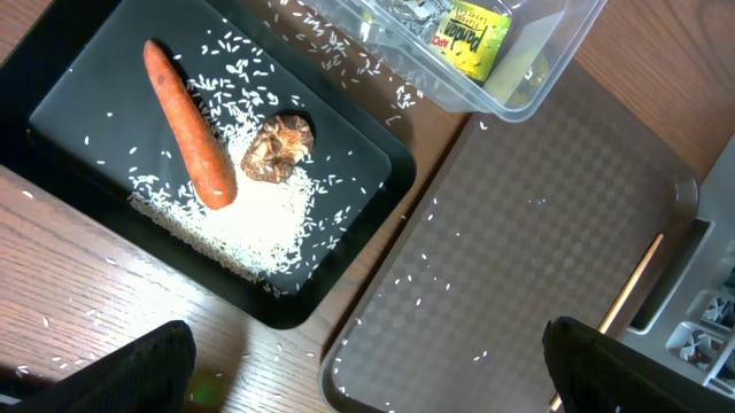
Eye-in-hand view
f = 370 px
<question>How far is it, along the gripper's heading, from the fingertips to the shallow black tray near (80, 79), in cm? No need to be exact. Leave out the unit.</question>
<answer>22</answer>
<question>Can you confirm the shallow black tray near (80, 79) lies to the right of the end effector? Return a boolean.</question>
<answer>false</answer>
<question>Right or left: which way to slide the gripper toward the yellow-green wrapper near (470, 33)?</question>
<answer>right</answer>
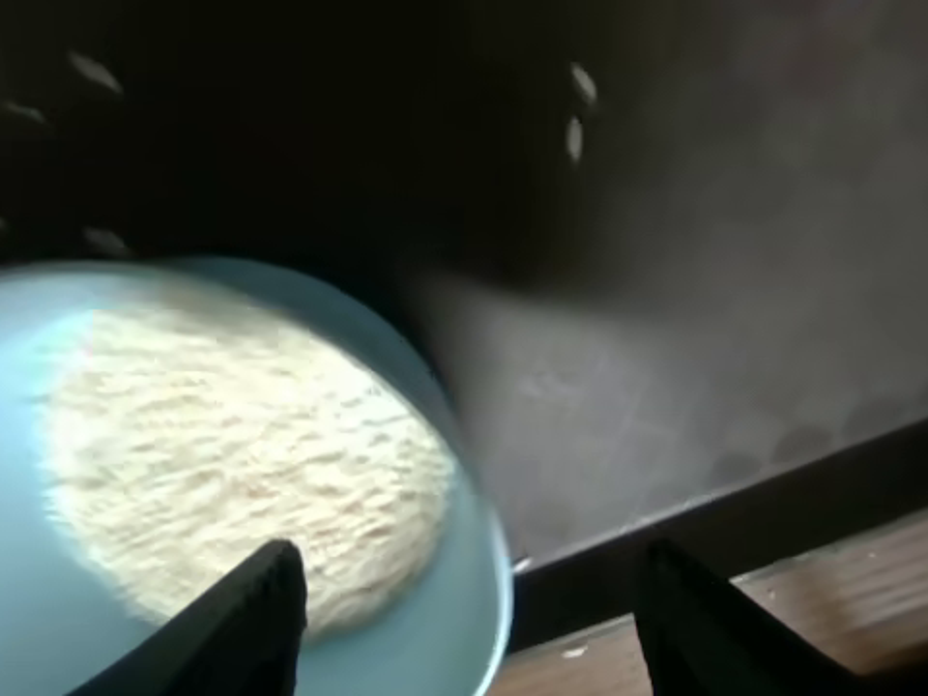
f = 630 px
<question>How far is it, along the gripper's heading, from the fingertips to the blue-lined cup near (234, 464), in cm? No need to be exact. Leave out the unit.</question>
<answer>5</answer>
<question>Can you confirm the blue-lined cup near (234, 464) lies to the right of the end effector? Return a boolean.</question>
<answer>false</answer>
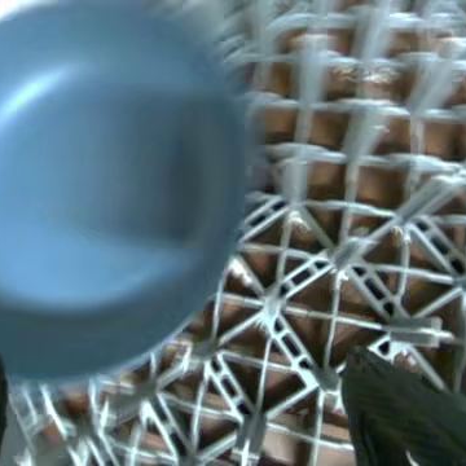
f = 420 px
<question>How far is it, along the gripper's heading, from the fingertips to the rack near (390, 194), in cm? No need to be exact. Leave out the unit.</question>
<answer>20</answer>
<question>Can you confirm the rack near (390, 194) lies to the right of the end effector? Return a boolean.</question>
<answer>true</answer>
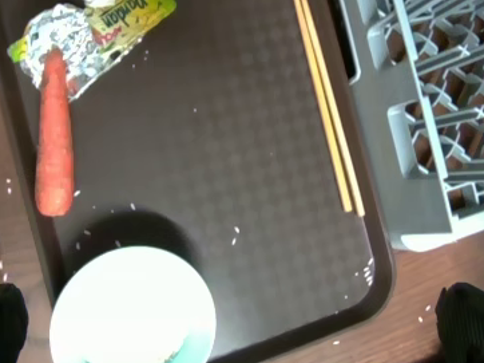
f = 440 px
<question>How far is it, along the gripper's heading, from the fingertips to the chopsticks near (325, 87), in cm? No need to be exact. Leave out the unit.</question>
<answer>33</answer>
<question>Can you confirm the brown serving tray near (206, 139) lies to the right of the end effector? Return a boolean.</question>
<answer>false</answer>
